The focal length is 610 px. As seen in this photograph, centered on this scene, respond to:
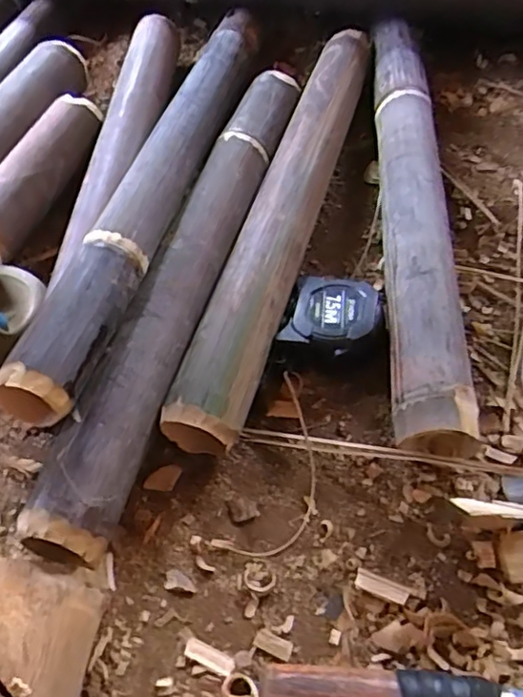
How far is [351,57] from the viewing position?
2.317 feet

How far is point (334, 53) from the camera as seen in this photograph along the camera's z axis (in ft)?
2.33

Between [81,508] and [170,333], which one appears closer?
[81,508]

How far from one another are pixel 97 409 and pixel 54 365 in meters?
0.04

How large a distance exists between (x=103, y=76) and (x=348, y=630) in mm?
721

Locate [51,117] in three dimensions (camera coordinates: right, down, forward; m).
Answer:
(-0.214, -0.234, 0.625)

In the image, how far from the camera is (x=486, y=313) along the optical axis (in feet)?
1.80

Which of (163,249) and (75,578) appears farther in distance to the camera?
(163,249)

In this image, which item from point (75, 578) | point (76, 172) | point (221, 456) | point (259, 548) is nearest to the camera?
point (75, 578)

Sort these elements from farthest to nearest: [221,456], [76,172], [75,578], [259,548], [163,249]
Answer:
[76,172] → [163,249] → [221,456] → [259,548] → [75,578]

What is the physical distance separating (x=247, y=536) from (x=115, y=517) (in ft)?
0.31

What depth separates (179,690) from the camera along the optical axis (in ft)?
1.22

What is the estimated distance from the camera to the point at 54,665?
35.5 centimetres

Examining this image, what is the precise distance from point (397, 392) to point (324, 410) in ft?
0.23

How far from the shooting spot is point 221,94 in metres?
0.64

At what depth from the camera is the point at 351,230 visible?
620 mm

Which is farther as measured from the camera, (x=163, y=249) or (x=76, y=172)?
(x=76, y=172)

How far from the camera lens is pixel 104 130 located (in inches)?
24.75

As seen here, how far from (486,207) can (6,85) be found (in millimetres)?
522

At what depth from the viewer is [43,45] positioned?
698 mm

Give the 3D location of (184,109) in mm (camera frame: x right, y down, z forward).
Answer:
(-76, -238, 611)

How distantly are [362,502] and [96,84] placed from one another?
628 millimetres

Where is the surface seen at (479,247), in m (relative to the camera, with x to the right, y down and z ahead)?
(0.213, -0.099, 0.603)
